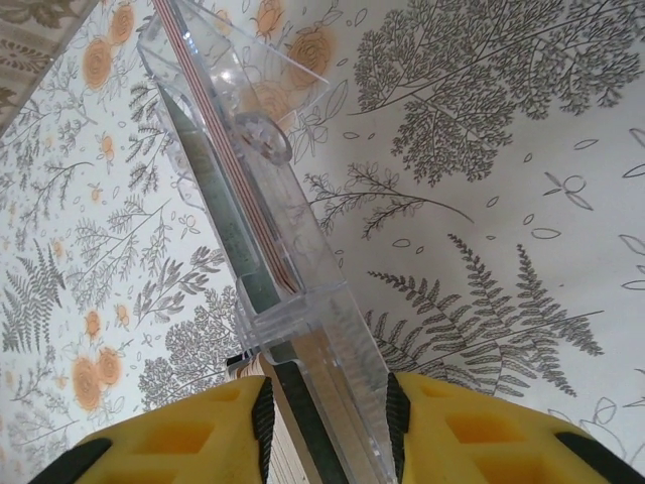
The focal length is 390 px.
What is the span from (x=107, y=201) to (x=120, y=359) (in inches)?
4.93

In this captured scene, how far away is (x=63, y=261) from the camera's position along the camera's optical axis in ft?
1.140

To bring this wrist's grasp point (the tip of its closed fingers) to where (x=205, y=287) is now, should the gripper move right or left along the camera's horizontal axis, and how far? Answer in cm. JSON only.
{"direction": "left", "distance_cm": 7.9}

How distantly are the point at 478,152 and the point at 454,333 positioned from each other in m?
0.079

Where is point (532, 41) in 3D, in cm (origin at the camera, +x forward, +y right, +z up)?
(15.4, 8.2, 7.9)

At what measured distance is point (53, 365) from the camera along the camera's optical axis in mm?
365

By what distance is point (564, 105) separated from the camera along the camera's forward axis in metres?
0.149

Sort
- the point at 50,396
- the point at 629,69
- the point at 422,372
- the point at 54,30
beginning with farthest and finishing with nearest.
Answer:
the point at 50,396 → the point at 54,30 → the point at 422,372 → the point at 629,69

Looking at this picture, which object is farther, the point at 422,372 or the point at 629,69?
the point at 422,372

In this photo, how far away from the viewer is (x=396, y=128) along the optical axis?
0.184 metres

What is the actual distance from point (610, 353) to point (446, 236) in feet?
0.244

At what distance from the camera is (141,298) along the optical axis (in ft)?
0.955

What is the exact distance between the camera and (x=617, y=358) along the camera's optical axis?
0.144m

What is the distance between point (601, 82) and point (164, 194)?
25.1 centimetres

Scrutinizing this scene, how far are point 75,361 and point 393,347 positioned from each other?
304 mm

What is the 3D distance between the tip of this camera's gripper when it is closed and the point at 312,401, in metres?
0.026

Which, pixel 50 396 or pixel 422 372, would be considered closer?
pixel 422 372

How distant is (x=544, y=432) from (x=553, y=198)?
0.377 ft

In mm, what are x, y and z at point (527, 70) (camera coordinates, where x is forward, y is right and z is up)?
(155, 81, 68)

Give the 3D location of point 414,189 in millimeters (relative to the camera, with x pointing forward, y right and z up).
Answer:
(181, 41, 24)

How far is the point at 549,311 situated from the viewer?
15.5 cm

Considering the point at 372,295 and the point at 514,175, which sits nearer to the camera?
the point at 514,175

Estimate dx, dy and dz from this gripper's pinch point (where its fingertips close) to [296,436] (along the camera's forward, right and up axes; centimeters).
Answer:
(2.3, -1.0, -2.2)

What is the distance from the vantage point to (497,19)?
0.160 meters

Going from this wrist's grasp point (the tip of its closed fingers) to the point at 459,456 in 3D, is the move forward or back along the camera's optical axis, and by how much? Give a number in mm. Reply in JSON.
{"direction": "back", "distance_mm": 35}

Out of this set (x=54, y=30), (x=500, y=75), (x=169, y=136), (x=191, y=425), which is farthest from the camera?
(x=54, y=30)

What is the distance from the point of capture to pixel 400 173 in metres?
0.184
